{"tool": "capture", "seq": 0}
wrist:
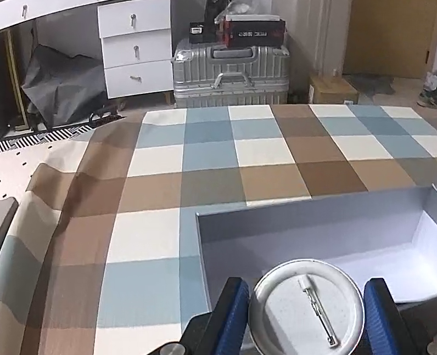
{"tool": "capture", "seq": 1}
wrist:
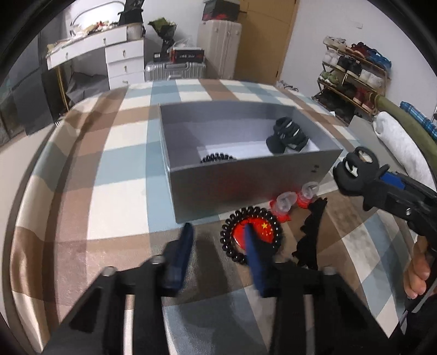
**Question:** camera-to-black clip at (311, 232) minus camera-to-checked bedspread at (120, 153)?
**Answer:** -4.4 centimetres.

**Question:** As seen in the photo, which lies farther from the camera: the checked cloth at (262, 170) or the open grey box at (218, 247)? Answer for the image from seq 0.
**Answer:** The checked cloth.

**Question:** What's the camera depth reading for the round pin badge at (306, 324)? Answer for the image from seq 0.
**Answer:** 10.7 centimetres.

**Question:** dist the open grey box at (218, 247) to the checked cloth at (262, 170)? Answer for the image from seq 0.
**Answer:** 15.8 centimetres.

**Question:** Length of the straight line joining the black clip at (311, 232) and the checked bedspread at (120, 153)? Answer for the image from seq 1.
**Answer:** 23.6 centimetres.

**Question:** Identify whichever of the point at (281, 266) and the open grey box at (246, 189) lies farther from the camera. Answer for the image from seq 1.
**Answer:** The open grey box at (246, 189).

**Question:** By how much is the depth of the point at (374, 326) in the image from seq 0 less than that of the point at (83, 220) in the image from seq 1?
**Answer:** 3.5 centimetres.

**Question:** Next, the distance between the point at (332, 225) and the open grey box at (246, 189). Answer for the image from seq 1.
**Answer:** 12.1 centimetres.

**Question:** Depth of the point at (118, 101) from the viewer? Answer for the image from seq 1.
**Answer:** 28.4 centimetres.

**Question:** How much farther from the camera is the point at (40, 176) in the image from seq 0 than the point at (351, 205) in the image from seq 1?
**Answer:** 14.4 centimetres.

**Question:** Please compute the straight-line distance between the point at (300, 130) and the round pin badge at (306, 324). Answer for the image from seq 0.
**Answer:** 36.3 centimetres.

